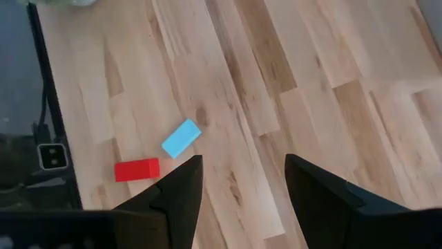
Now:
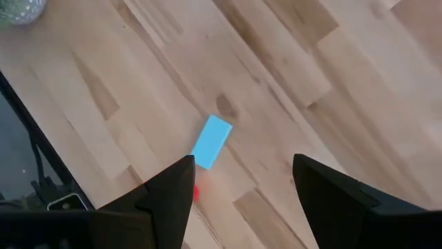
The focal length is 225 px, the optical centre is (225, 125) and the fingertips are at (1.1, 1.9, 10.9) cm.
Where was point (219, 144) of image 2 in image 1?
[187, 142]
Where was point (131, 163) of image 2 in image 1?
[115, 136]
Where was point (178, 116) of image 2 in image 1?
[165, 112]
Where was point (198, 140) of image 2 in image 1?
[173, 134]
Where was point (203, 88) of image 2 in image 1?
[190, 99]
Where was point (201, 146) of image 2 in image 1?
[173, 139]
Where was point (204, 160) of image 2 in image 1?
[172, 150]
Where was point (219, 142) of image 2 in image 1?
[188, 140]
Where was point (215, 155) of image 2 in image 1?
[182, 149]
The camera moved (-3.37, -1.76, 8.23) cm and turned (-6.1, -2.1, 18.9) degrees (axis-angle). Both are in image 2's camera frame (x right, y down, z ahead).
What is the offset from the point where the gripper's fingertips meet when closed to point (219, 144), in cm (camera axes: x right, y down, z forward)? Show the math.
Same point in image 1: (187, 142)
Lens distortion: small
With the camera's turn undone = (187, 142) rotated by (6.1, 2.1, -18.9) degrees = (199, 128)
Disparity in x = 199 - 219 = -20 px
Pixels from centre = 199 - 225 = -26 px
Depth = (focal length · move right - pixels from centre · move ahead) / disparity = (225 · (-3.37) - (-26) · 8.23) / (-20) = (-758.25 - (-213.98)) / (-20) = -544.27 / (-20) = 27.2 cm
Right of the camera = (x - centre x) · depth / focal length = (219 - 225) · 27.2 / 225 = -0.7 cm
Down from the camera = (y - centre y) · depth / focal length = (144 - 125) · 27.2 / 225 = 2.3 cm
Offset = (right, down, depth) - fingertips = (-0.7, 2.3, 27.2) - (1.1, 1.9, 10.9) = (-1.8, 0.4, 16.3) cm
Between the fingers? no
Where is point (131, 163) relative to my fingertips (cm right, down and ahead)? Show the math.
Same point in image 1: (115, 136)
Lens distortion: small
With the camera's turn undone = (115, 136) rotated by (6.1, 2.1, -18.9) degrees = (131, 145)
Disparity in y = 145 - 163 = -18 px
Pixels from centre = 145 - 125 = 20 px
Depth = (focal length · move down - pixels from centre · move ahead) / disparity = (225 · (-1.76) - 20 · 8.23) / (-18) = (-396 - 164.6) / (-18) = -560.6 / (-18) = 31.1 cm
Right of the camera = (x - centre x) · depth / focal length = (131 - 225) · 31.1 / 225 = -13.0 cm
Down from the camera = (y - centre y) · depth / focal length = (163 - 125) · 31.1 / 225 = 5.3 cm
Offset = (right, down, depth) - fingertips = (-13.0, 5.3, 31.1) - (1.1, 1.9, 10.9) = (-14.1, 3.4, 20.2) cm
Between the fingers? no
